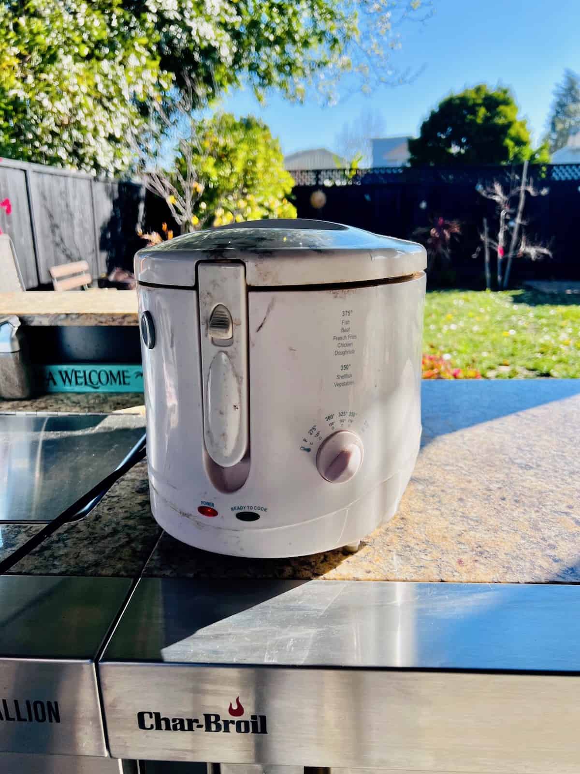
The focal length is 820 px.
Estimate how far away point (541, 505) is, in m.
0.90
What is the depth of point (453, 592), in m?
0.77
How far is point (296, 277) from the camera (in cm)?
71.7
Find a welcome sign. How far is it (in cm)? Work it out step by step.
Pixel: (91, 378)
Endpoints: (38, 378), (142, 379)
Span in pixels = sqrt((142 - 38)**2 + (379 - 378)**2) = 104 px
Actual span ~ 17.0 cm
Depth = focal length * actual span / span in pixels = 820 * 17.0 / 104 = 134.0 cm
